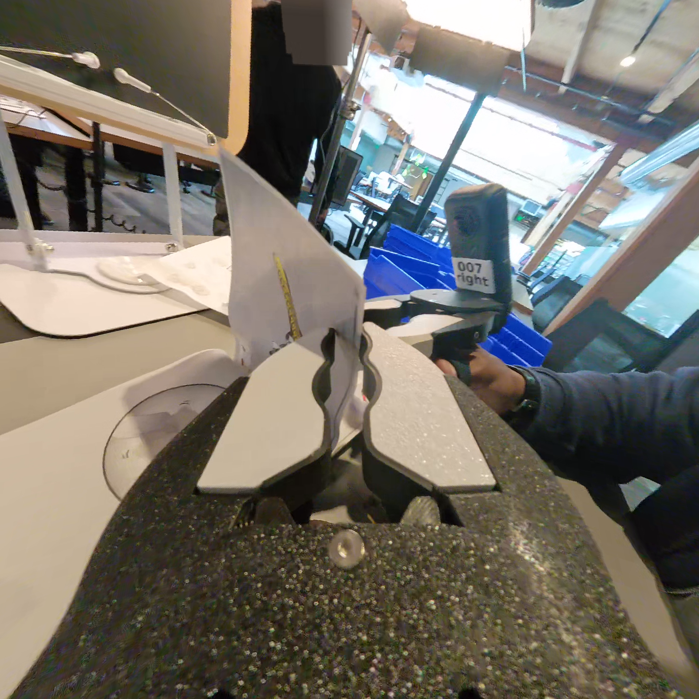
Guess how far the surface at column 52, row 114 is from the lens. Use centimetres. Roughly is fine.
123 cm

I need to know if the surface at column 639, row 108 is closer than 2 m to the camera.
No

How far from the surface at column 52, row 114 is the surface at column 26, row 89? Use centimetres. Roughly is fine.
162 cm

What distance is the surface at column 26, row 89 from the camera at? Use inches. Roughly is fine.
9 in

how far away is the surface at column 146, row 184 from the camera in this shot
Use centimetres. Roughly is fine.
309 cm

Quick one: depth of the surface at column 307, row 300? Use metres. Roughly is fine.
0.13 m

